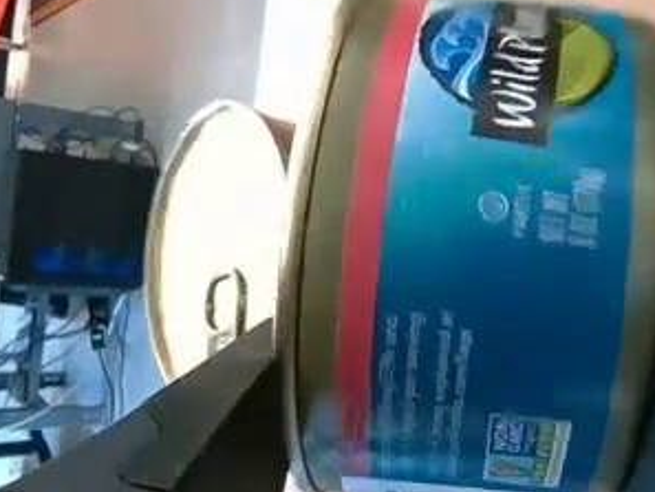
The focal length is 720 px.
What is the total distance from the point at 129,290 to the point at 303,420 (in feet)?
9.63

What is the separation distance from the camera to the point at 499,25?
8.6cm

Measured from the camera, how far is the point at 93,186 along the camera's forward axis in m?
2.80

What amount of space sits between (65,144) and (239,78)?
1.05m

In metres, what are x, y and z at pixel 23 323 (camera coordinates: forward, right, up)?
(3.214, -1.314, -0.333)

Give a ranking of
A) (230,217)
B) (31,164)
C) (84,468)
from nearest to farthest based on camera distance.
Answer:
1. (84,468)
2. (230,217)
3. (31,164)

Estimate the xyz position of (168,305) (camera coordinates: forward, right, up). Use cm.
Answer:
(22.4, -4.8, -1.8)

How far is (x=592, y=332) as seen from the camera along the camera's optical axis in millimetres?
77

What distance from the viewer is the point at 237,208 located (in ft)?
0.63

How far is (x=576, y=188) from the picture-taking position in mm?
77

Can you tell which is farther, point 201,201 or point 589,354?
point 201,201

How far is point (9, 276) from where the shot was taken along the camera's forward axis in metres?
2.68

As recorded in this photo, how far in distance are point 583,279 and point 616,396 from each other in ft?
0.05

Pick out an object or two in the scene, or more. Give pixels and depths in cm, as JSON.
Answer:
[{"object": "blue-labelled tin", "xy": [477, 254], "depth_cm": 7.7}]

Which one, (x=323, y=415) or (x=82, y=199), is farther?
(x=82, y=199)

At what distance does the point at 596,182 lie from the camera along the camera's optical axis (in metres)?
0.08

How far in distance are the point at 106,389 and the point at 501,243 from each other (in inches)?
124.15

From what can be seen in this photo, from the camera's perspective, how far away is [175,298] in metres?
0.22
